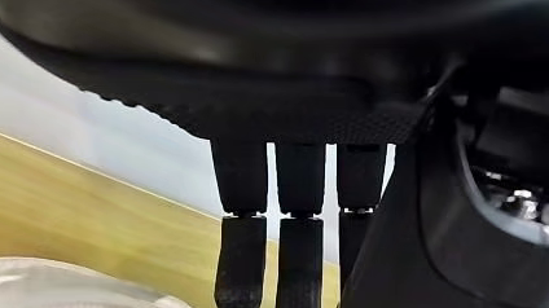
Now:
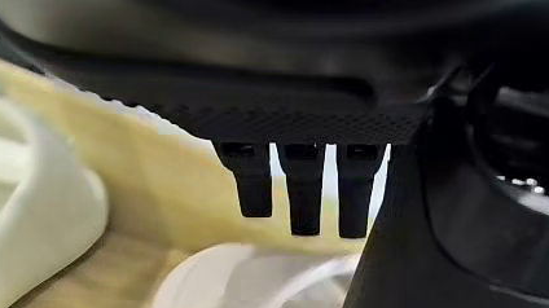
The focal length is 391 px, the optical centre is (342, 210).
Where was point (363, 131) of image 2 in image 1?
on the gripper
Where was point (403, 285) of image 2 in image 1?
on the gripper
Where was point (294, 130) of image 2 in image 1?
on the gripper
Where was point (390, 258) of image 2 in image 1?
on the gripper
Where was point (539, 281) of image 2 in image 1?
on the gripper
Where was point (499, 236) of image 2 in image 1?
on the gripper
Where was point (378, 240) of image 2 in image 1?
on the gripper
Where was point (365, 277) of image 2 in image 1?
on the gripper
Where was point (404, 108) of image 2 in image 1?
on the gripper
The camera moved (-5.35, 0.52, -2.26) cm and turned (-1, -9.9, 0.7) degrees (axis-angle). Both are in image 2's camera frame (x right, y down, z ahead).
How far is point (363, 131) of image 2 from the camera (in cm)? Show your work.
In image 1: it moves with the camera, so can't triangulate
Depth ≈ 7.2 cm
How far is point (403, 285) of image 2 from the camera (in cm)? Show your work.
In image 1: it moves with the camera, so can't triangulate
Depth ≈ 6.1 cm
